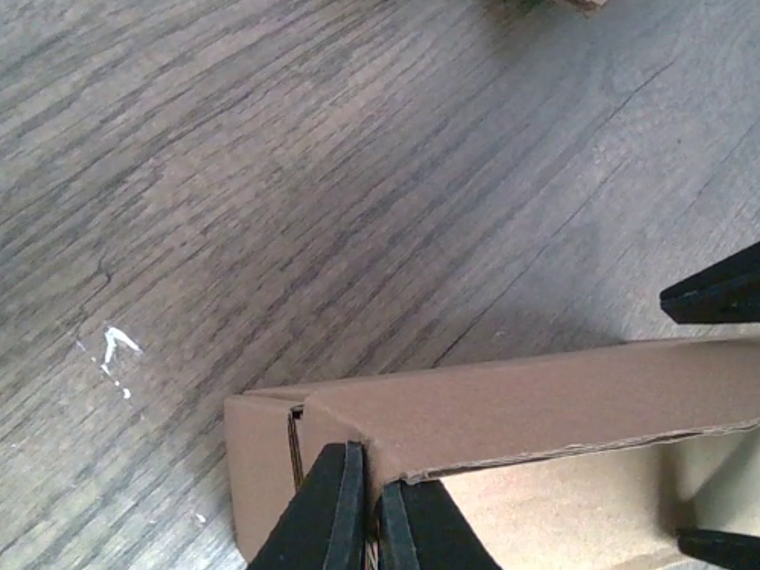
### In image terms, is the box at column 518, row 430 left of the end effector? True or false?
False

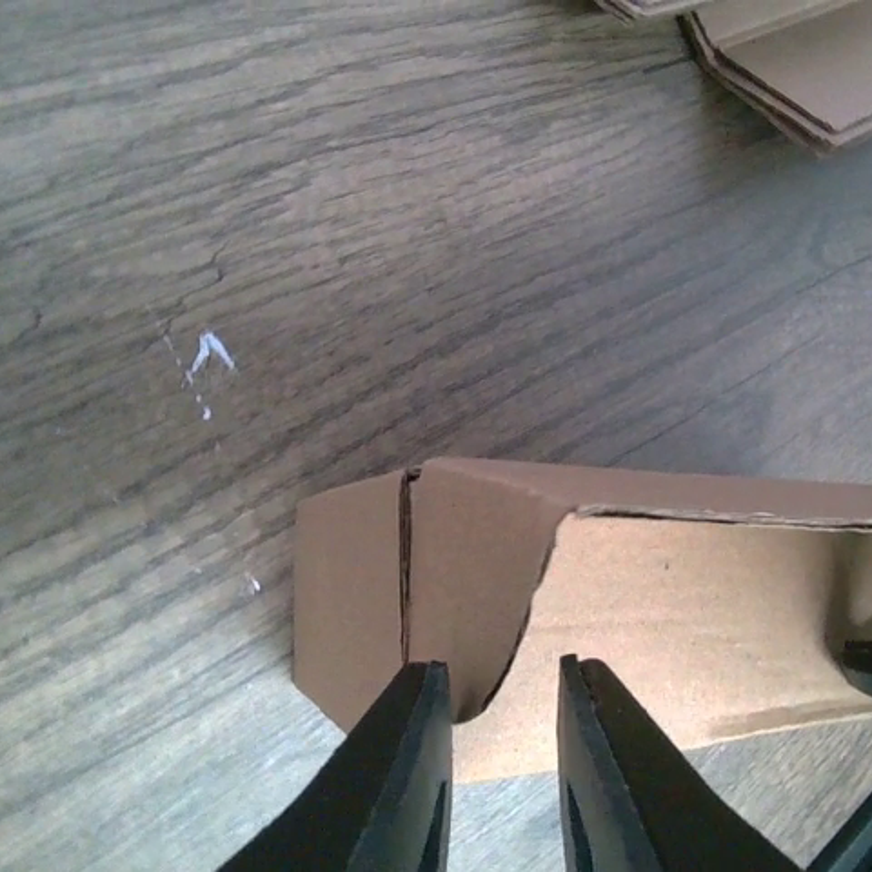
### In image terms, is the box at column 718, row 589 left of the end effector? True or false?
False

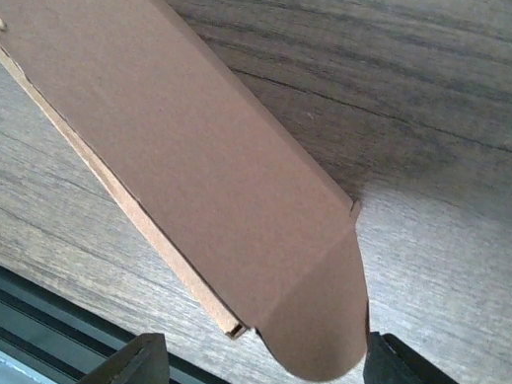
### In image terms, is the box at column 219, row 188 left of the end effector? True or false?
True

